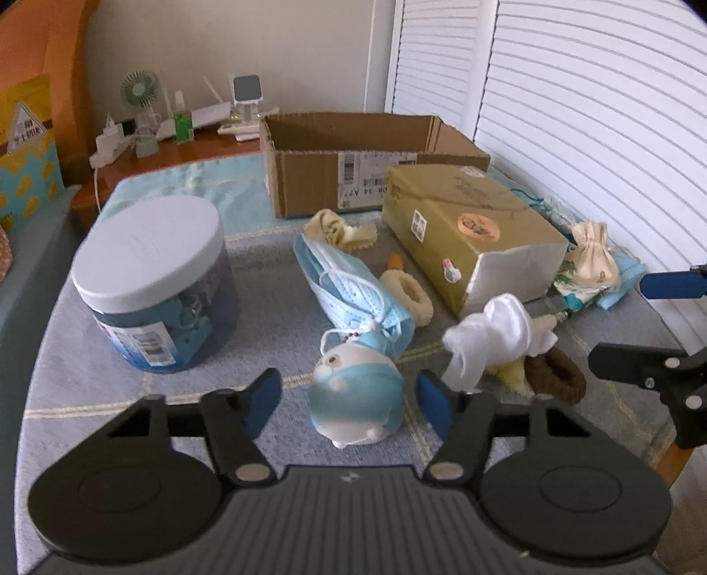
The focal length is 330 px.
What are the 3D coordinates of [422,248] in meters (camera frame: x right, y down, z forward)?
(0.055, -0.036, 0.241)

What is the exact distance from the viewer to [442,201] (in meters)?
0.22

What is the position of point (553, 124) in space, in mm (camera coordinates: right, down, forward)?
(285, -241, 347)

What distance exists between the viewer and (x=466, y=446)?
2.68 inches

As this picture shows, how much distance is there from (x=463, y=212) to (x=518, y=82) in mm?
371

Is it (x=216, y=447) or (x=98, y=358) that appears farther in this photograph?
(x=98, y=358)

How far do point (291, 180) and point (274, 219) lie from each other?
0.154 ft

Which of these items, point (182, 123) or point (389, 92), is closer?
point (182, 123)

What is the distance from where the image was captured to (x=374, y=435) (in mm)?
130

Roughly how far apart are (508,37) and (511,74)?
0.225ft

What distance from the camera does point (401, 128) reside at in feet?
1.27

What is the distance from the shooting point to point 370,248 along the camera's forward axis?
0.27 meters

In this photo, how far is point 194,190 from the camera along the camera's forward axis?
0.34m

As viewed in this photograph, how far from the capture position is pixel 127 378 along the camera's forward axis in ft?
0.56

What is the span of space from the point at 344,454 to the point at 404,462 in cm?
3.1

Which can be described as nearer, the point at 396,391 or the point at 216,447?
the point at 216,447

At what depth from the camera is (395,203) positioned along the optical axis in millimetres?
270

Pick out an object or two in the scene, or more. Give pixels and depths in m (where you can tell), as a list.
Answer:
- grey cloth (133,398)
- blue-and-white plush toy (356,393): 0.132 m
- white cloth (491,340): 0.164 m
